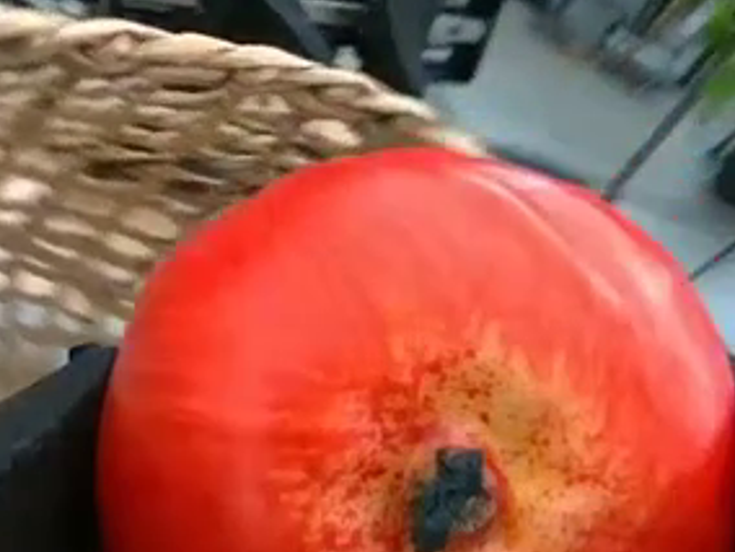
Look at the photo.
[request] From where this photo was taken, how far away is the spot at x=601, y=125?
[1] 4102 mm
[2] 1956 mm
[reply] 1
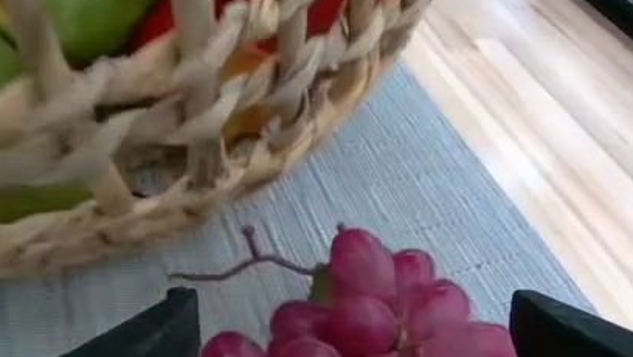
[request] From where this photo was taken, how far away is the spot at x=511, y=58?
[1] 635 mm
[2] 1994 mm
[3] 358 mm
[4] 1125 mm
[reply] 3
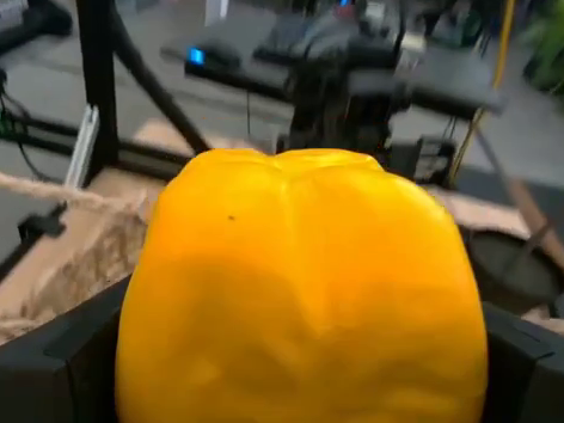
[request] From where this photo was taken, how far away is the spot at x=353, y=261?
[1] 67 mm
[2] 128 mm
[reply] 1
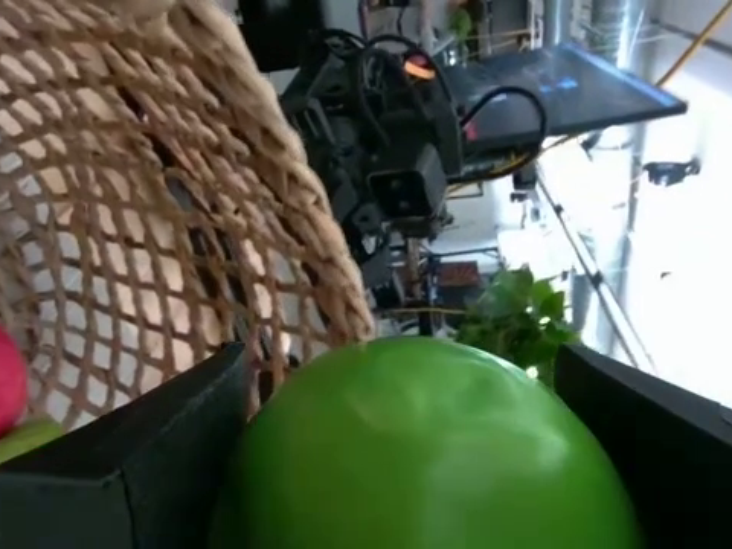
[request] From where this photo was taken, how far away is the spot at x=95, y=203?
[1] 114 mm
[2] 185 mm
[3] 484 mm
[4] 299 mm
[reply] 4
